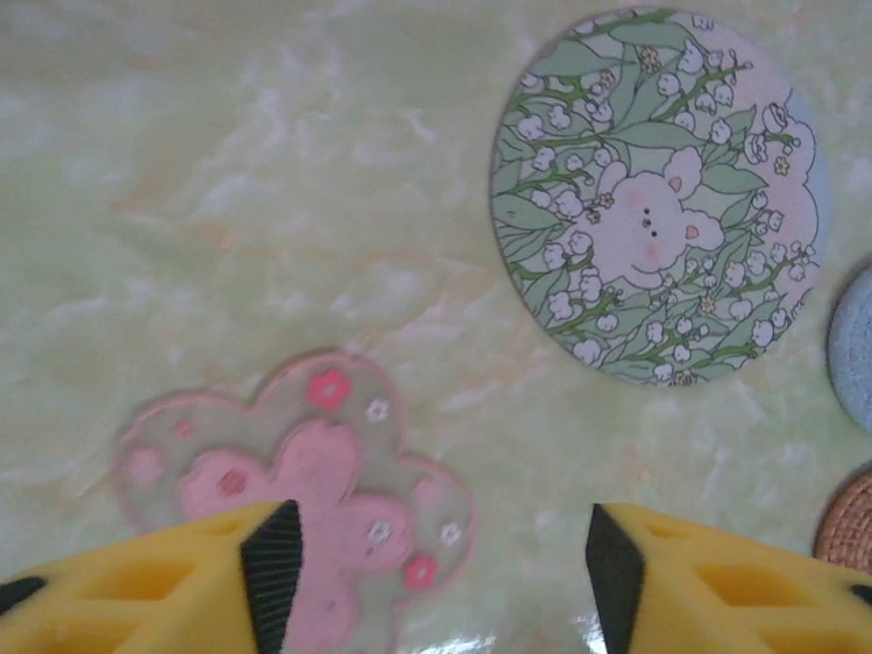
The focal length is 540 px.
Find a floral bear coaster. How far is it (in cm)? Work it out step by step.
Pixel: (319, 442)
Edges: (194, 394), (431, 591)
Apparent size = √((431 - 194)² + (591 - 394)²) = 308 px
Actual size ≈ 13.6 cm
Depth = focal length · actual size / apparent size = 540 · 13.6 / 308 = 23.8 cm
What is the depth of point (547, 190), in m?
0.247
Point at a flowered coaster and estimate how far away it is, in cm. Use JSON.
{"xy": [852, 320], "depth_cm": 27.2}
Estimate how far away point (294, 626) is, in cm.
22.9
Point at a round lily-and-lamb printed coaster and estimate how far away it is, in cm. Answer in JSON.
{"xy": [661, 200], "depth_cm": 25.7}
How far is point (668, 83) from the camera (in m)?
0.258
